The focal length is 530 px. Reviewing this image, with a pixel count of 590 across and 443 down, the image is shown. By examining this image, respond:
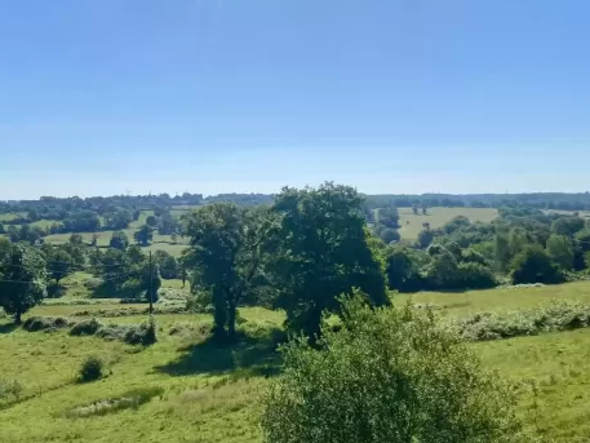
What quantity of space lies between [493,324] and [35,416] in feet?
126

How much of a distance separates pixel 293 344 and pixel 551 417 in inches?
561

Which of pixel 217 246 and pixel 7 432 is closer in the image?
pixel 7 432

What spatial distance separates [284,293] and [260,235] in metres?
10.8

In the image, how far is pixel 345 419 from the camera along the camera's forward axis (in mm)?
13491

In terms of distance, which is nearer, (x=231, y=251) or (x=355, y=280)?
(x=355, y=280)

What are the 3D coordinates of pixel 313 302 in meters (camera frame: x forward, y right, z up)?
(49.93, 1.62, -7.72)

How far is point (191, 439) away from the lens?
29.4 metres

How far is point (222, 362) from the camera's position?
51.6 metres

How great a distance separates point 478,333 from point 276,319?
32.3m

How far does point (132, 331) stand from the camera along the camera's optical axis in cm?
6485

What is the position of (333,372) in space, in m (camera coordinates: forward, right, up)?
(13.94, 0.99, -3.98)

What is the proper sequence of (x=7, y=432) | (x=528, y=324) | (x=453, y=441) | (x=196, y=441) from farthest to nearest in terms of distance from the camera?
1. (x=528, y=324)
2. (x=7, y=432)
3. (x=196, y=441)
4. (x=453, y=441)

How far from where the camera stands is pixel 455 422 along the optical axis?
1311cm

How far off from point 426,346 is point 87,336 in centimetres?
6147

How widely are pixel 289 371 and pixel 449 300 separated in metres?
70.4

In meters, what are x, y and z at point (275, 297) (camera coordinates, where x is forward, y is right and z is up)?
(53.55, -2.05, -7.81)

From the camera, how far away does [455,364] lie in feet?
44.9

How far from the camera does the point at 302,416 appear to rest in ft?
46.1

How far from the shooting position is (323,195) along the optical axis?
52.1 metres

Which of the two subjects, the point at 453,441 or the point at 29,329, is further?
the point at 29,329

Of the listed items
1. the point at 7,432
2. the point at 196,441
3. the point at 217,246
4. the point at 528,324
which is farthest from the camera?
the point at 217,246

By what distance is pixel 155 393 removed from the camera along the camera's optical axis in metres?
41.2
